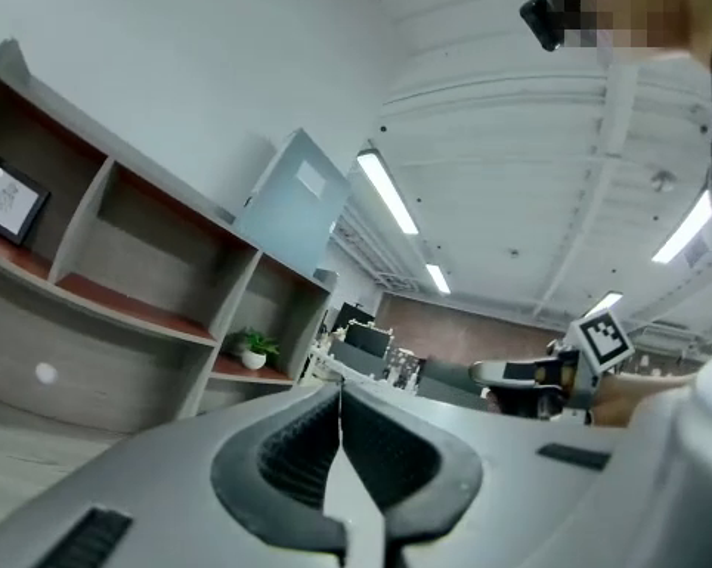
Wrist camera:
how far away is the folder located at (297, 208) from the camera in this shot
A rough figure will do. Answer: Somewhere near 52 cm.
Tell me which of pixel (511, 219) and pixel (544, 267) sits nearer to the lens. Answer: Pixel (511, 219), I think.
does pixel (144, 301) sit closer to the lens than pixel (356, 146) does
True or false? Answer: true
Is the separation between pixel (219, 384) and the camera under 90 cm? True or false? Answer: true
